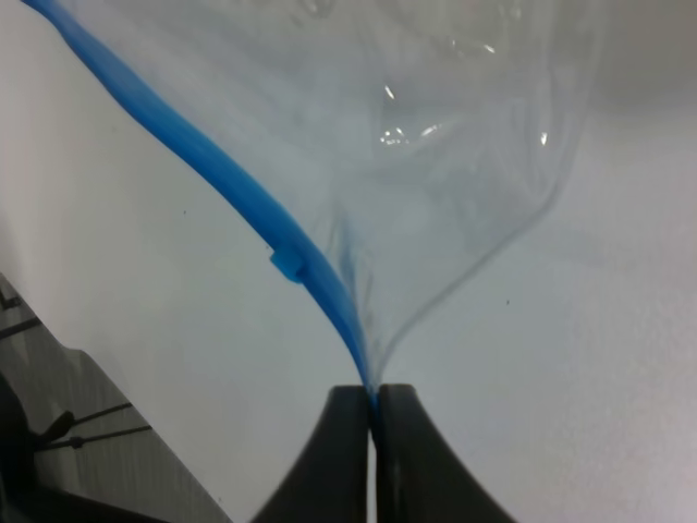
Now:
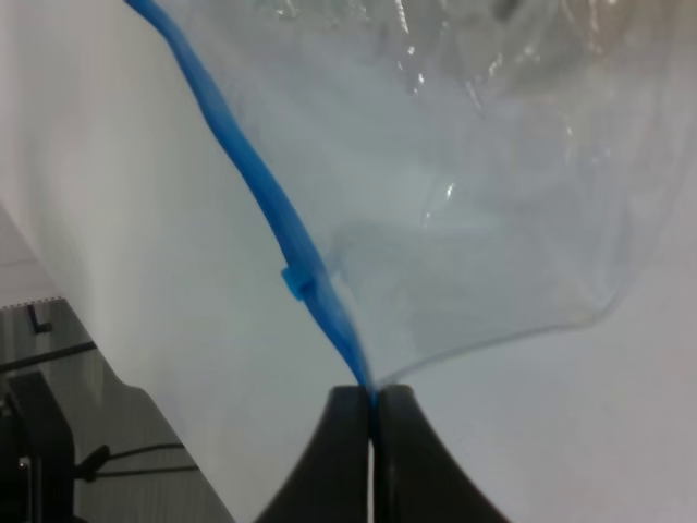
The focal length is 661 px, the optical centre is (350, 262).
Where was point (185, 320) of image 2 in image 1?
[109, 275]
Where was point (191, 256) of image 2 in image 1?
[103, 206]
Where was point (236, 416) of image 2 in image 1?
[172, 368]
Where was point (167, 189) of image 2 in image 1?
[67, 136]
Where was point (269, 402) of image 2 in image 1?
[201, 349]
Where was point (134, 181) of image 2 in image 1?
[35, 132]
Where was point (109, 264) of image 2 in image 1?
[28, 225]
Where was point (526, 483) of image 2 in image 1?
[451, 400]
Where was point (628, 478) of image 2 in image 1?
[548, 383]
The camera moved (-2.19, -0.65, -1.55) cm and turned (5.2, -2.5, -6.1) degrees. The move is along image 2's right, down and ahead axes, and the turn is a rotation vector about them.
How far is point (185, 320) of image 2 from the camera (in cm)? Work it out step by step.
Match in image 1: (109, 275)
Lens distortion: small
Without the rotation = (109, 275) rotated by (-5.2, 2.5, 6.1) degrees = (137, 311)
Shift in x = 137 − 185 = -48 px
Pixels from centre = 137 − 350 = -213 px
Depth = (focal length × move right − pixels from centre × move ahead) / shift = (661 × (-2.19) − (-213) × (-1.55)) / (-48) = (-1447.59 − 330.15) / (-48) = -1777.74 / (-48) = 37.0 cm
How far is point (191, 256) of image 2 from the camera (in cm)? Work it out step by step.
Match in image 1: (103, 206)
Lens distortion: small
Without the rotation = (103, 206) rotated by (-5.2, 2.5, 6.1) degrees = (141, 243)
Shift in x = 141 − 191 = -50 px
Pixels from centre = 141 − 350 = -209 px
Depth = (focal length × move right − pixels from centre × move ahead) / shift = (661 × (-2.19) − (-209) × (-1.55)) / (-50) = (-1447.59 − 323.95) / (-50) = -1771.54 / (-50) = 35.4 cm
